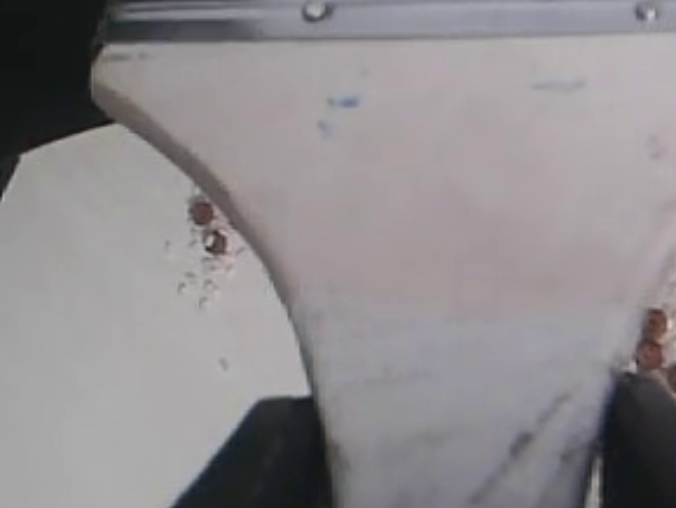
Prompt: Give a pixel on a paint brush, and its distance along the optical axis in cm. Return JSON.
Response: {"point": [480, 155], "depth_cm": 11.0}

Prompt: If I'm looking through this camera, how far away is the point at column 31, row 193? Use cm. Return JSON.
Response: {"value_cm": 43.7}

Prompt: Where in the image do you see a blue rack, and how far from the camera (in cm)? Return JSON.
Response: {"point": null, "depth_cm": null}

